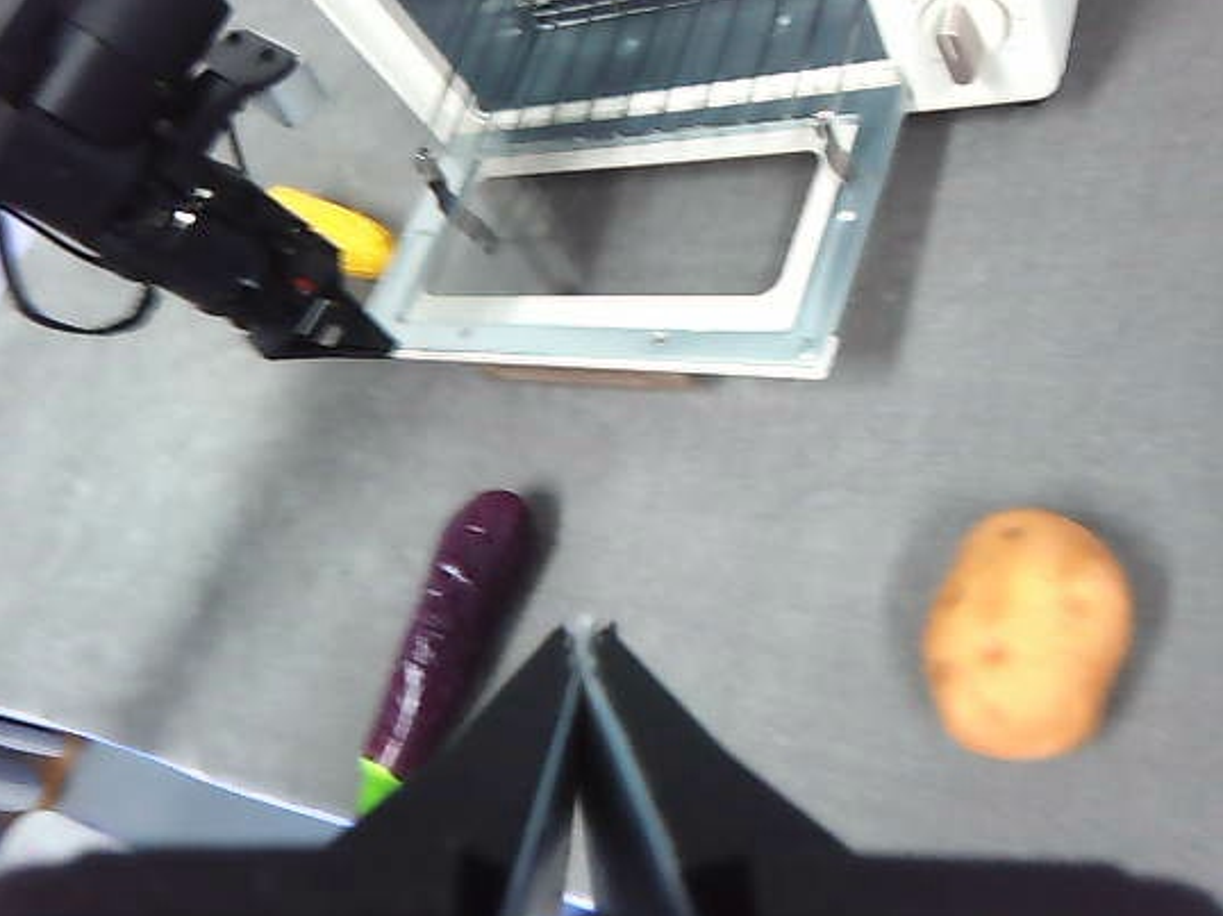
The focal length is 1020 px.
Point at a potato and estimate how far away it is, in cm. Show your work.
Position in the image: (1026, 633)
Edge pixels: (976, 753), (1077, 524)
Size in the image = √((1077 − 976)² + (753 − 524)²) = 250 px
Physical size ≈ 9.0 cm
Depth = focal length × physical size / size in the image = 1020 × 9.0 / 250 = 36.7 cm
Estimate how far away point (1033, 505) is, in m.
0.423
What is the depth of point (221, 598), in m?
0.627
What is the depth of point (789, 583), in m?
0.459
